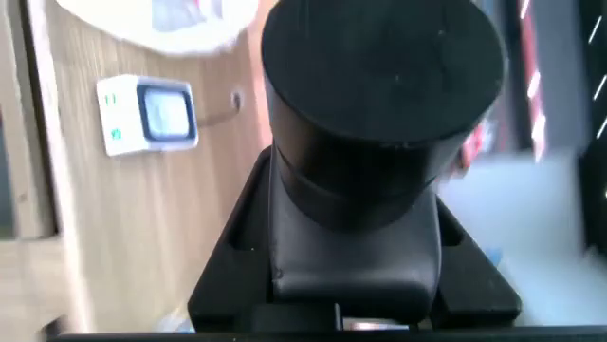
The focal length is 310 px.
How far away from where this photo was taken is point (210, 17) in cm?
53.8

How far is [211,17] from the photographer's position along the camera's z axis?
539 millimetres
